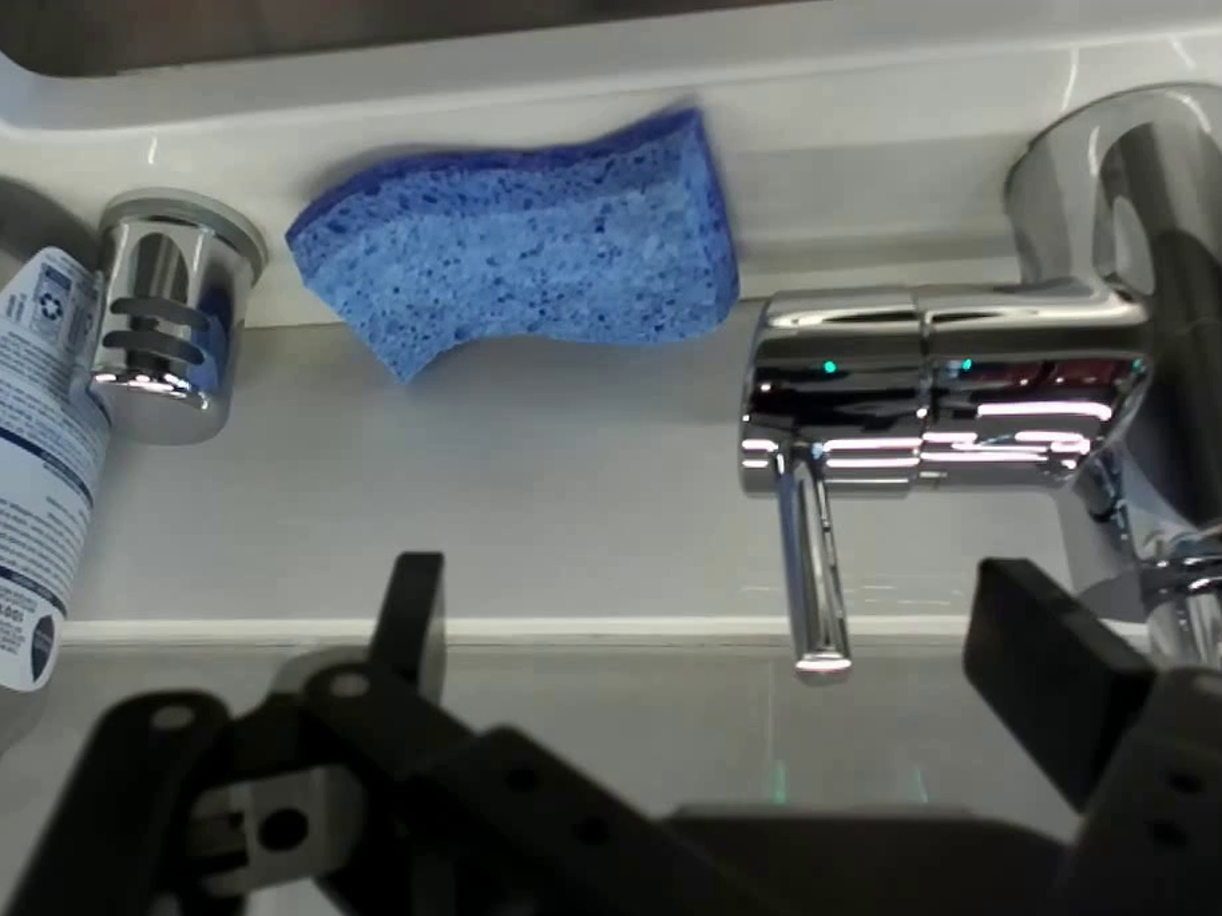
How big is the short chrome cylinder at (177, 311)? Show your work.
True span ≈ 6.9 cm
Opposite edges: (168, 444), (186, 192)
Apparent span = √((186 − 168)² + (444 − 192)²) = 253 px
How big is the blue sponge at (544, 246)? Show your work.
True span ≈ 10.9 cm
Opposite edges: (309, 288), (727, 215)
Apparent span = √((727 − 309)² + (288 − 215)²) = 424 px
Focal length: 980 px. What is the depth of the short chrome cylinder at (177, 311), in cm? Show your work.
Depth = focal length × true span / apparent span = 980 × 6.9 / 253 = 26.7 cm
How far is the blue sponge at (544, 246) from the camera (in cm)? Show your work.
Depth = focal length × true span / apparent span = 980 × 10.9 / 424 = 25.2 cm
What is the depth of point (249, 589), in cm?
29.1
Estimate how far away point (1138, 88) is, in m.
0.22
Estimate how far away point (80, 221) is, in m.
0.28
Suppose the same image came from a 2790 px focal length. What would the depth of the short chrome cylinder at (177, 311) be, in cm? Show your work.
Depth = focal length × true span / apparent span = 2790 × 6.9 / 253 = 76.1 cm
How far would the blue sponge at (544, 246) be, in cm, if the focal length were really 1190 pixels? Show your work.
Depth = focal length × true span / apparent span = 1190 × 10.9 / 424 = 30.6 cm
